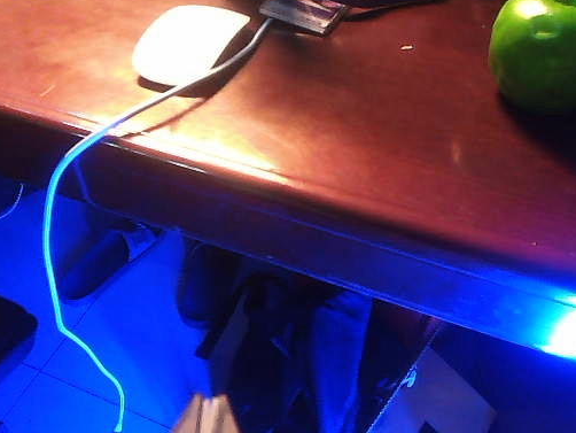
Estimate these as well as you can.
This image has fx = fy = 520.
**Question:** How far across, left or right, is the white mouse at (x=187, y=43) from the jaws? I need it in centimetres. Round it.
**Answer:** left 5

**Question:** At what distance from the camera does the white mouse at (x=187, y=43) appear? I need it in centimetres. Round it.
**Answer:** 37

